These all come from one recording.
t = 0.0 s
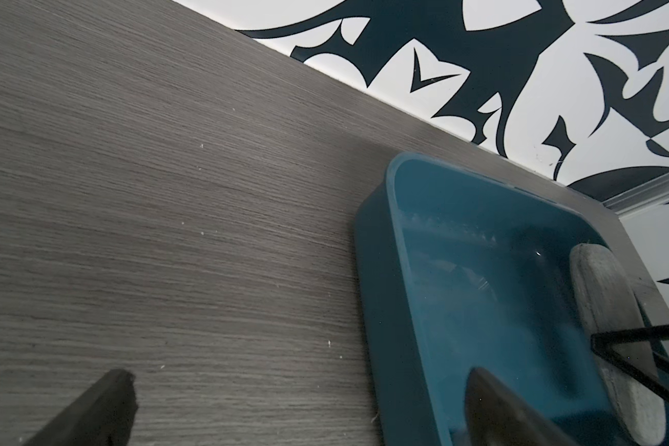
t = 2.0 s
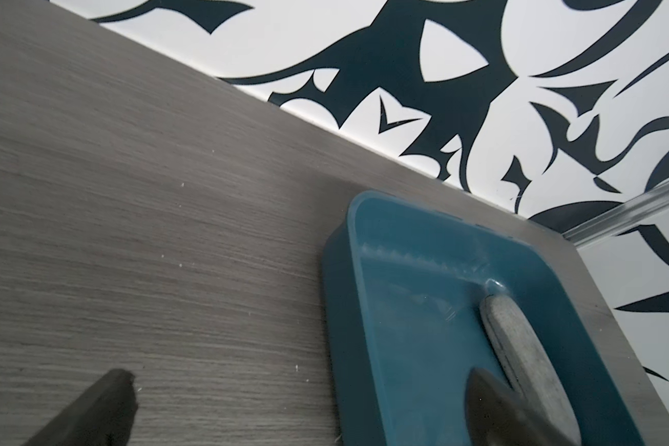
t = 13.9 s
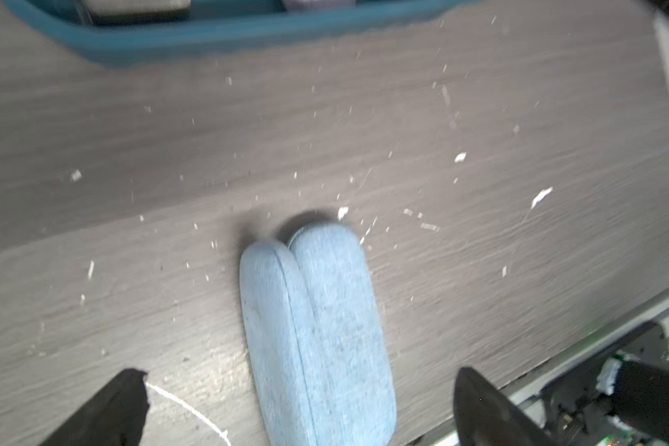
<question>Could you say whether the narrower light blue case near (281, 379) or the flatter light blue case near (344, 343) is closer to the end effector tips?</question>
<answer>narrower light blue case</answer>
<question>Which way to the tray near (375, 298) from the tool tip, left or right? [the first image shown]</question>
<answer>right</answer>
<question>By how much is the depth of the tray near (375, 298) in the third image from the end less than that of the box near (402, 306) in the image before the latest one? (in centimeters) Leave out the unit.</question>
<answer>11.1</answer>
